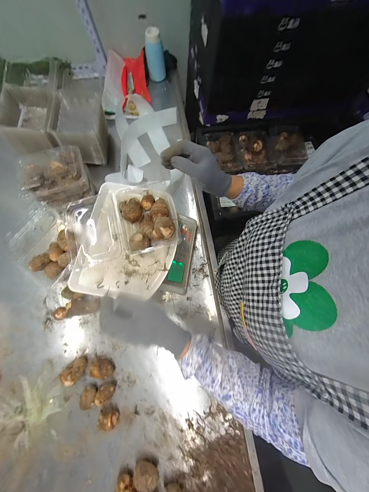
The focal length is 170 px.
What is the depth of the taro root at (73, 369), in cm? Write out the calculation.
Opposite edges: (87, 357), (62, 384)
Physical size ~ 9.5 cm
Size in the image = sqrt((87 - 62)**2 + (384 - 357)**2) = 37 px
Depth = focal length * physical size / size in the image = 170 * 9.5 / 37 = 43.6 cm
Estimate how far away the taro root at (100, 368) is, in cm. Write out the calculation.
Opposite edges: (88, 368), (115, 368)
Physical size ~ 6.9 cm
Size in the image = 115 - 88 = 27 px
Depth = focal length * physical size / size in the image = 170 * 6.9 / 27 = 43.4 cm
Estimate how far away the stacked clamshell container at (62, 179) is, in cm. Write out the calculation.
Opposite edges: (22, 187), (86, 167)
Physical size ~ 19.6 cm
Size in the image = sqrt((86 - 22)**2 + (187 - 167)**2) = 67 px
Depth = focal length * physical size / size in the image = 170 * 19.6 / 67 = 49.7 cm
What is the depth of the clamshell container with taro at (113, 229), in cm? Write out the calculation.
Opposite edges: (64, 222), (177, 222)
Physical size ~ 27.9 cm
Size in the image = 177 - 64 = 113 px
Depth = focal length * physical size / size in the image = 170 * 27.9 / 113 = 42.0 cm
